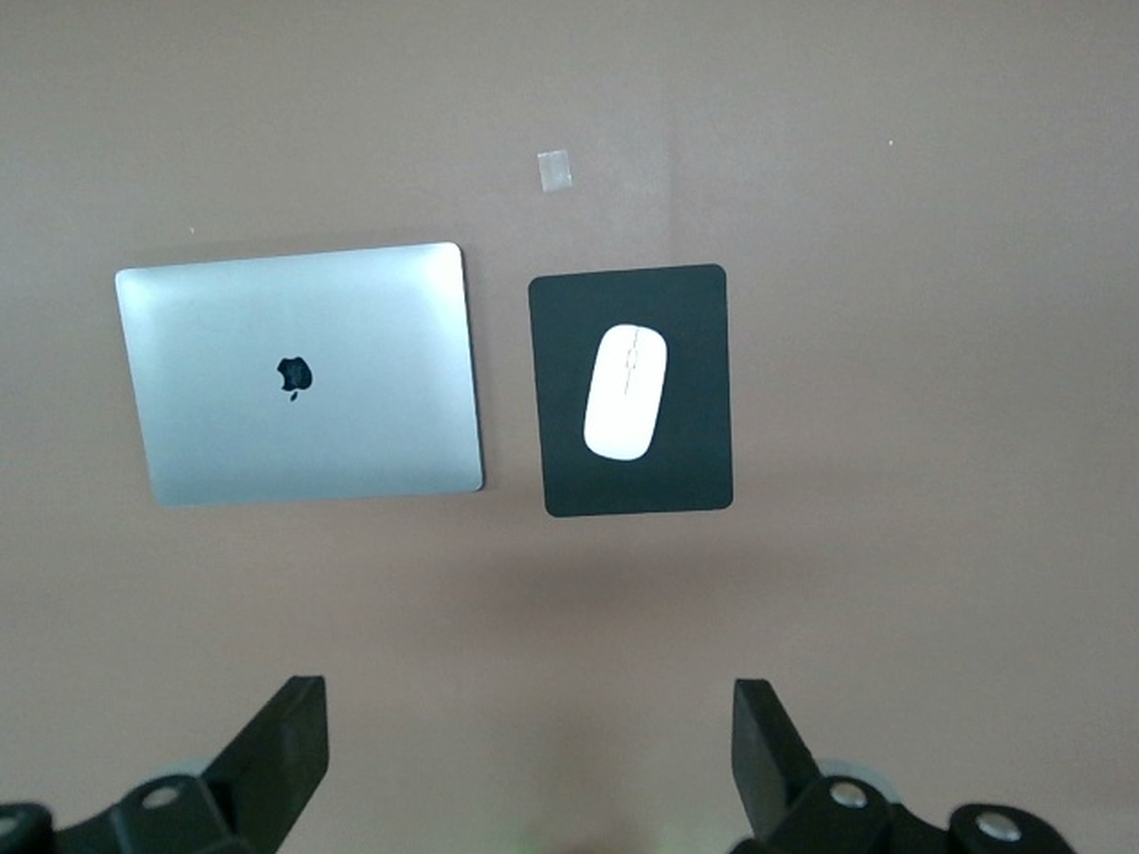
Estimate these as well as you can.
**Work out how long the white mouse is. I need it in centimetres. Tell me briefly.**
Maybe 11.3 cm.

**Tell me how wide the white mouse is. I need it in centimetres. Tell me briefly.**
Something like 5.7 cm.

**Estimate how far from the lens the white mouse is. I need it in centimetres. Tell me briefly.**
I'd estimate 58.2 cm.

